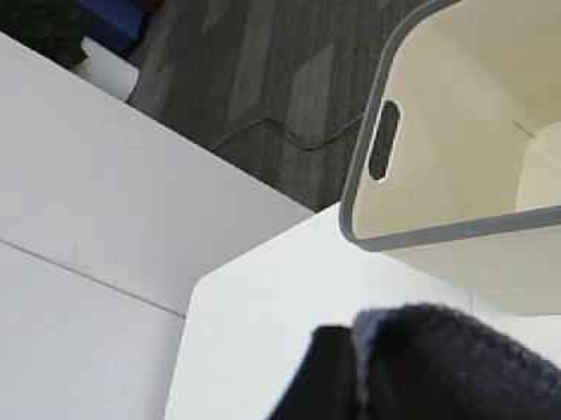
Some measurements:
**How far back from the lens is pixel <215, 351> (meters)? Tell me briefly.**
It's about 1.14 m away.

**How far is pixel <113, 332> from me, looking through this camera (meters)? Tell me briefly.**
Depth: 1.22 m.

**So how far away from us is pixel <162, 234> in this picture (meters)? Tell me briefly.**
Looks like 1.38 m.

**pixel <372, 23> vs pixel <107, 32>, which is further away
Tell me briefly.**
It would be pixel <107, 32>.

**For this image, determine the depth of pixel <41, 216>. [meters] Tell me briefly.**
1.23 m, roughly.

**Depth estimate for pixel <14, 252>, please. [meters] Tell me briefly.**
Looks like 1.18 m.

